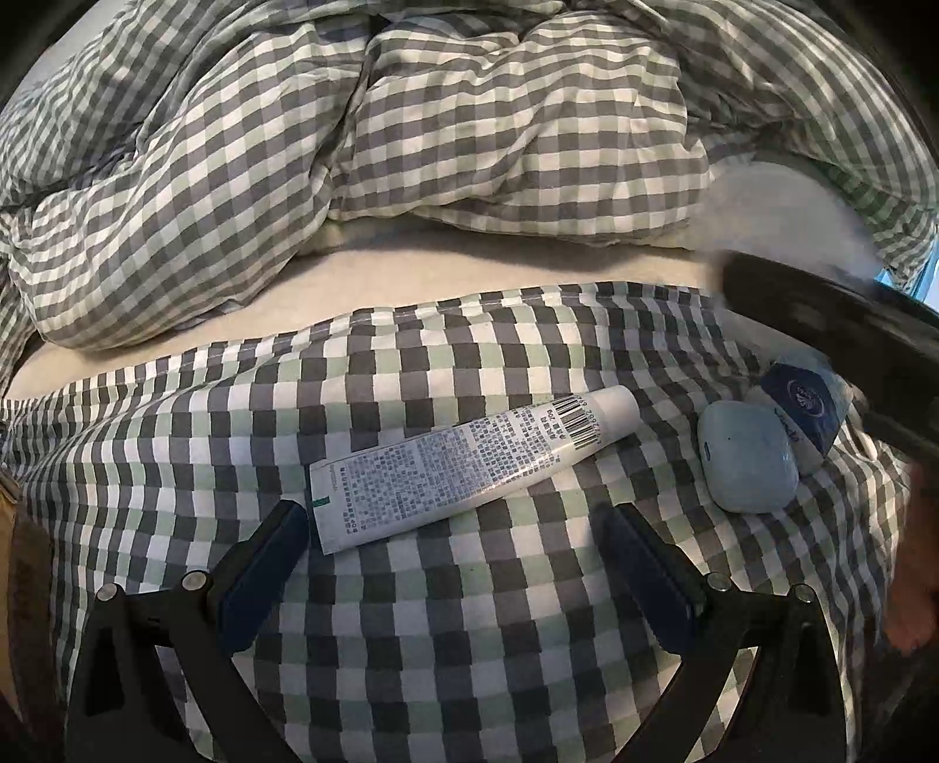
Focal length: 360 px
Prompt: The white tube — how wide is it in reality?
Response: 1.1 inches

